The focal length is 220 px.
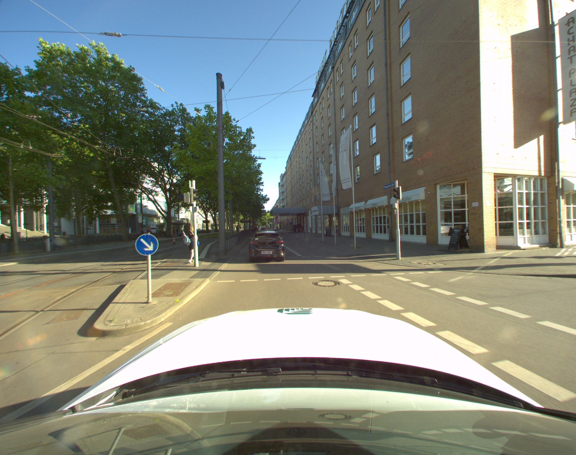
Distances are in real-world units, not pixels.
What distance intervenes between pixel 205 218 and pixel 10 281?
54182 millimetres

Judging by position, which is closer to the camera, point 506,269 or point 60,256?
point 506,269

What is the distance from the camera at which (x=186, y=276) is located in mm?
6892

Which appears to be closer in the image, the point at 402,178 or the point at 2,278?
the point at 2,278

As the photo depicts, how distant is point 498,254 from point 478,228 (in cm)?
151

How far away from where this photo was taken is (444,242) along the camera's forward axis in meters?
13.1

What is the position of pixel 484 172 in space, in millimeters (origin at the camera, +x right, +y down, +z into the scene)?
(9263, -2559, 10377)

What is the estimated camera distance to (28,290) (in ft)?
18.4

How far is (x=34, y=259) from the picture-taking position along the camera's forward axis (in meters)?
11.9

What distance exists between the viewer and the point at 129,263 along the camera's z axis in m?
9.97

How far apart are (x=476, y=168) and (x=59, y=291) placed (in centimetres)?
1655

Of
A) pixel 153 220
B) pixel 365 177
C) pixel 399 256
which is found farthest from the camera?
pixel 153 220

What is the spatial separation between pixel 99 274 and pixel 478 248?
16.3 m

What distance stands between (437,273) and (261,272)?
229 inches

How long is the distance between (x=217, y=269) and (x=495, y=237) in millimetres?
12968

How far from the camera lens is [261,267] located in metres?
8.46

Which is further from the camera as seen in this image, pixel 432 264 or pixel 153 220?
pixel 153 220

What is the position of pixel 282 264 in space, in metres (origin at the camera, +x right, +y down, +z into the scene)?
(-0.42, 1.61, 9.30)

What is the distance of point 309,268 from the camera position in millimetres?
8104

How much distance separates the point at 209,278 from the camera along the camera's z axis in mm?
6568

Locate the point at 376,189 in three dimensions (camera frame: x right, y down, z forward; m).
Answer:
(7.63, -3.26, 19.54)

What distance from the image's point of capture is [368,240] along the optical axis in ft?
60.8

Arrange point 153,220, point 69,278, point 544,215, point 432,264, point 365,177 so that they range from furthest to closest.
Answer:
point 153,220, point 365,177, point 544,215, point 432,264, point 69,278
